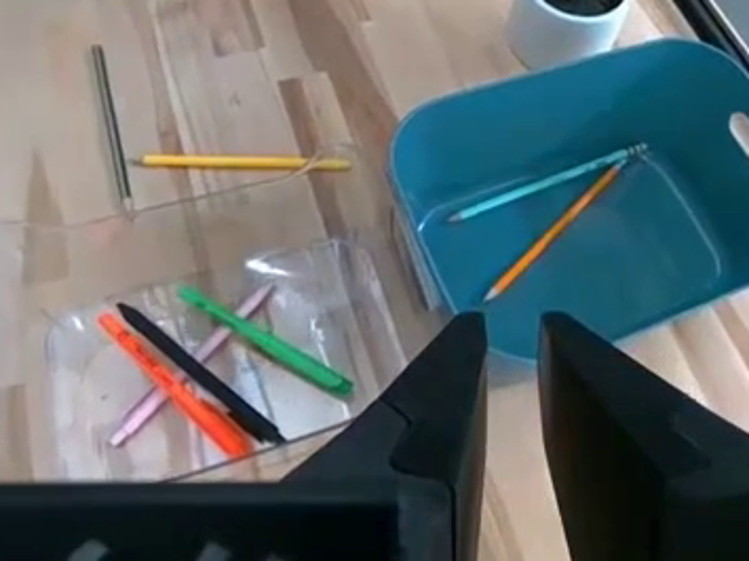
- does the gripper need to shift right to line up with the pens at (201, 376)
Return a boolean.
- false
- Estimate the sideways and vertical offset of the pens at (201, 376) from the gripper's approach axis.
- left by 182 mm, down by 201 mm
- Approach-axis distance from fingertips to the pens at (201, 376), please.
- about 297 mm
